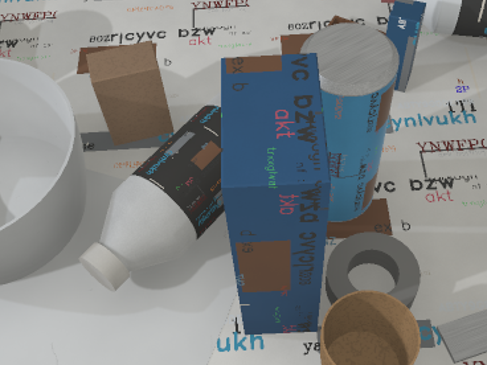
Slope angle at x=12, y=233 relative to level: 87°
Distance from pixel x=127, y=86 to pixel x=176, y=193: 9.5 cm
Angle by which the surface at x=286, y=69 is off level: 0°
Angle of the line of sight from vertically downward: 35°
